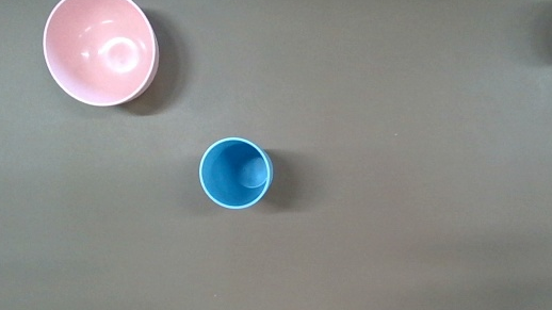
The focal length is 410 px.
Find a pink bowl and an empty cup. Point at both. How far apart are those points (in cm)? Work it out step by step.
Pink bowl: pixel (99, 47), depth ≈ 52.6 cm
Empty cup: pixel (236, 174), depth ≈ 55.7 cm
Offset across the image ≈ 23.4 cm
Depth offset = 55.7 - 52.6 = 3.1 cm
Straight-line distance = sqrt(offset across the image^2 + depth offset^2) = sqrt(23.4^2 + 3.1^2) = 23.6 cm
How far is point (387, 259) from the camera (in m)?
0.576
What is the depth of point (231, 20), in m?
0.533
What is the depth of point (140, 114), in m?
0.553
